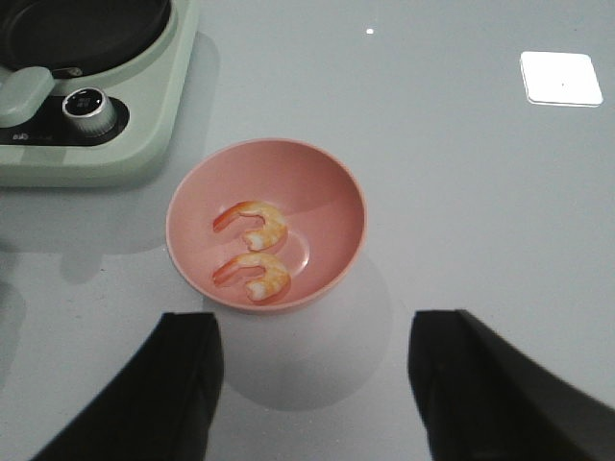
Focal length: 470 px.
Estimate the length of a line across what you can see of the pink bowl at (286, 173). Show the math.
True span: about 13.2 cm
Opposite edges: (166, 225), (365, 225)
Apparent span = 365 - 166 = 199 px
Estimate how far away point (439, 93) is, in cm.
45.6
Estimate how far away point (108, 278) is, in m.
0.362
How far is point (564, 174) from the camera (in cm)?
40.2
